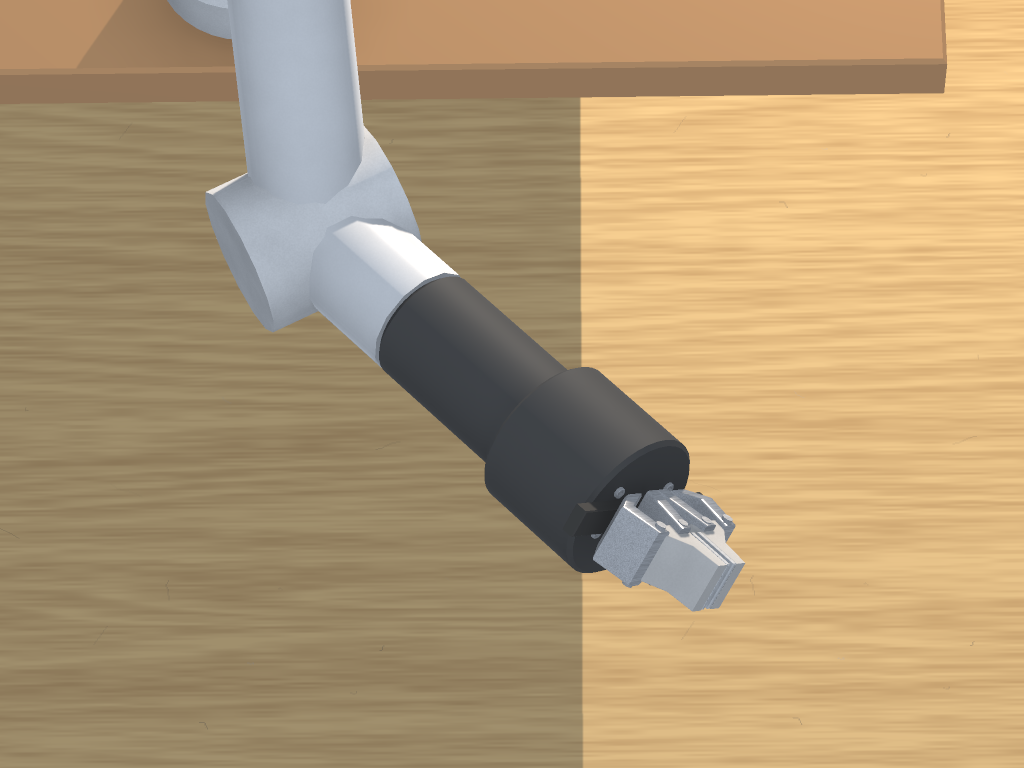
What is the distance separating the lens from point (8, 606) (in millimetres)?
2767

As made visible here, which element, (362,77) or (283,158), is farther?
(362,77)

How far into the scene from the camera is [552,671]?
2.737 meters

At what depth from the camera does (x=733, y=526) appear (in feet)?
6.076

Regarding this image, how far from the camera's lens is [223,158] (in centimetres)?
290.9

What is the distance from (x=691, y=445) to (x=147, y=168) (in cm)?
39.8

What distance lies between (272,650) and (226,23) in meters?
0.704

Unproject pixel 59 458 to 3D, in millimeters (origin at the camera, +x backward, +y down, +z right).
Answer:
(-2813, 46, -279)

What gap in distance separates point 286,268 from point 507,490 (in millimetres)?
144

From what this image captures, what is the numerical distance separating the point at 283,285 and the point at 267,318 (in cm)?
2.7

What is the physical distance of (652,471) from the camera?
6.047 ft

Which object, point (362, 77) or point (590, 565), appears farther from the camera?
point (362, 77)

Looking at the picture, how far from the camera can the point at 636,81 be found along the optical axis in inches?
84.31

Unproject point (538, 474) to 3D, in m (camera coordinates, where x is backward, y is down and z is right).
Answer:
(-1.837, 0.036, 0.011)

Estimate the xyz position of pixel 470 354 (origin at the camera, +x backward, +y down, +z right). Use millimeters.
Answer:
(-1871, -12, -17)

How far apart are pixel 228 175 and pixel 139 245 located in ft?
0.244

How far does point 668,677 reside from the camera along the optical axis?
8.967 ft

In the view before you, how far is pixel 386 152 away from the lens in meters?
2.908

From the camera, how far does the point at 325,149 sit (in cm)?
190.6

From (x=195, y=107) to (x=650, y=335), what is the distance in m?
0.335
